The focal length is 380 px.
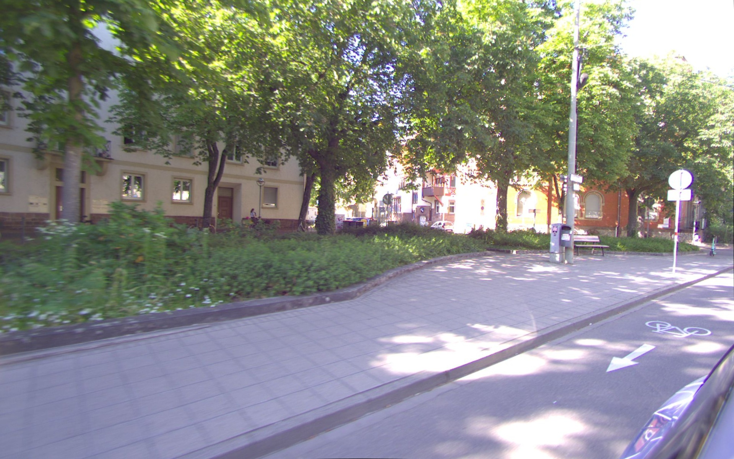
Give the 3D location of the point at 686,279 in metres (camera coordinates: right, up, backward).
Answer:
(8.98, -1.43, -10.52)

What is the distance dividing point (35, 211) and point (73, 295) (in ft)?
64.1

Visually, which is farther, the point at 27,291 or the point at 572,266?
the point at 572,266

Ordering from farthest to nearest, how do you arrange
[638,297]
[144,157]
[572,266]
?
[144,157] → [572,266] → [638,297]

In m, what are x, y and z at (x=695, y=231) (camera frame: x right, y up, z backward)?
(30.19, -0.61, -34.41)

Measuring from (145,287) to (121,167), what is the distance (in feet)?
67.6

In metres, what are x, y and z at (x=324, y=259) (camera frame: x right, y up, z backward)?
(-0.61, -0.53, -6.17)

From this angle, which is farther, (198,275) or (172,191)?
(172,191)

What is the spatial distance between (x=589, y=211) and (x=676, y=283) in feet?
104

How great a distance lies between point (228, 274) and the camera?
5.47 m

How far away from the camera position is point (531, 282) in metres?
8.52

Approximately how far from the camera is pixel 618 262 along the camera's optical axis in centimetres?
1357

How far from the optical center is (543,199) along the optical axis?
37818 millimetres

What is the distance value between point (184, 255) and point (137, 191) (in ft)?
68.8

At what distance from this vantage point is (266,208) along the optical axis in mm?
29774

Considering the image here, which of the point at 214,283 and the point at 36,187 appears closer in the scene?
the point at 214,283

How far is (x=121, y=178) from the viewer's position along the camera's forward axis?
26.7 metres

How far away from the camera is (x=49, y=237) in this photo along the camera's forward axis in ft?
17.5

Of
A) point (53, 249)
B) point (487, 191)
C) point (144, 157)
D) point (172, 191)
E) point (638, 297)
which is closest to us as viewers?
point (53, 249)

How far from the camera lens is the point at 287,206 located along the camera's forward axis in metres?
31.0

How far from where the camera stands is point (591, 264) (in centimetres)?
1255

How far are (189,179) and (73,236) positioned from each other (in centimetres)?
2177

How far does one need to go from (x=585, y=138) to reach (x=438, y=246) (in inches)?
389
